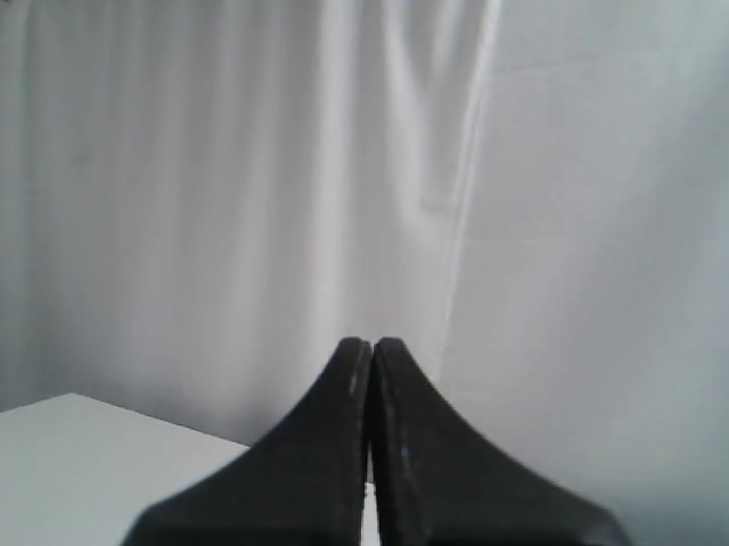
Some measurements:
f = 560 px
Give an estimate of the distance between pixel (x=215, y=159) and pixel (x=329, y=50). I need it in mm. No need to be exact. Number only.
258
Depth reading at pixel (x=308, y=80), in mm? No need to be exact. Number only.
807
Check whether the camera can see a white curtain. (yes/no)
Yes.
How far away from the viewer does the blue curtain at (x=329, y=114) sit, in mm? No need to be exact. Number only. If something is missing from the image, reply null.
null
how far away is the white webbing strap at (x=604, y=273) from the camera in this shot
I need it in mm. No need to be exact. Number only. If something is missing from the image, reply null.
null
